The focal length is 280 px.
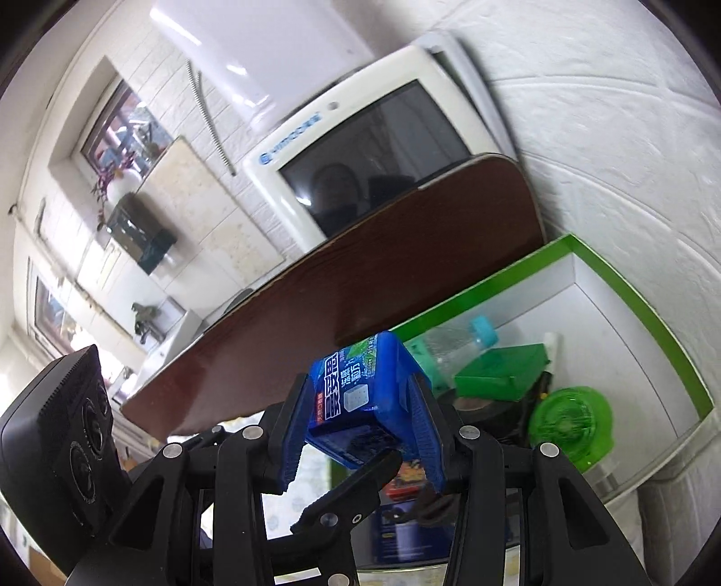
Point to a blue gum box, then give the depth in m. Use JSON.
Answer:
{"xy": [363, 397], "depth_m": 0.106}

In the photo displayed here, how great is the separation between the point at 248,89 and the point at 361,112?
5.06 inches

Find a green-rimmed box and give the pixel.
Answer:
(649, 311)

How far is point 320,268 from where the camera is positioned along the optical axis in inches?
9.19

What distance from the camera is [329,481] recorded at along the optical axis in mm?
253

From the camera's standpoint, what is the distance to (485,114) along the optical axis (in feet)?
0.606

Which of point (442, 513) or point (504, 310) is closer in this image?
point (442, 513)

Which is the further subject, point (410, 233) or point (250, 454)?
point (410, 233)

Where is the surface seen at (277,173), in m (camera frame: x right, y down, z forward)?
(-0.075, -0.122, 0.235)

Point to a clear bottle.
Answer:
[455,343]

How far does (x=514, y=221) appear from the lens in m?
0.206

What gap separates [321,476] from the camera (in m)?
0.270

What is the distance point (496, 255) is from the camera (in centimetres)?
22.6

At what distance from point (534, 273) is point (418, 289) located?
0.380 feet

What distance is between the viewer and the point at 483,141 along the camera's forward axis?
202 millimetres

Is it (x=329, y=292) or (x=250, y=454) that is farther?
(x=329, y=292)

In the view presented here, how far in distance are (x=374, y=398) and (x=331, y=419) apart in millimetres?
22

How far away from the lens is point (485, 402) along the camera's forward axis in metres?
0.172

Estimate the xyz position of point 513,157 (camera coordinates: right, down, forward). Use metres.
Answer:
(0.149, -0.137, 0.203)

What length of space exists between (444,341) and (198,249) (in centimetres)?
81.9
